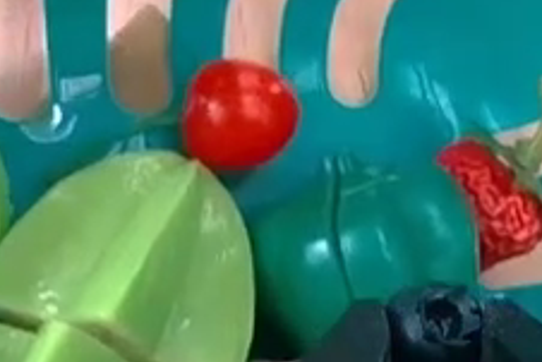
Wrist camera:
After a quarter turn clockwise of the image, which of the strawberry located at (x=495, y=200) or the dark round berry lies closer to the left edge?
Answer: The dark round berry
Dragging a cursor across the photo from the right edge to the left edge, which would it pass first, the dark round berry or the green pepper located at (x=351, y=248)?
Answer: The dark round berry
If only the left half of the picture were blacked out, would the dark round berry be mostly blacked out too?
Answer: No
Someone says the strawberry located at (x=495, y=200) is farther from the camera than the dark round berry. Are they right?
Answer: Yes
